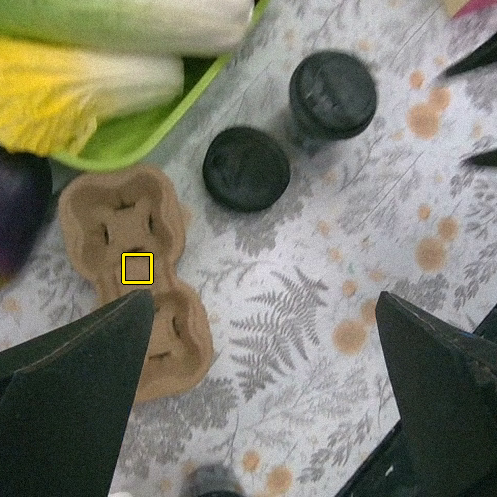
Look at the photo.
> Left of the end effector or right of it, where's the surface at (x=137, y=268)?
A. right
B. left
B
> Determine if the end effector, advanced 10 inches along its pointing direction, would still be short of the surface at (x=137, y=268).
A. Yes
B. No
B
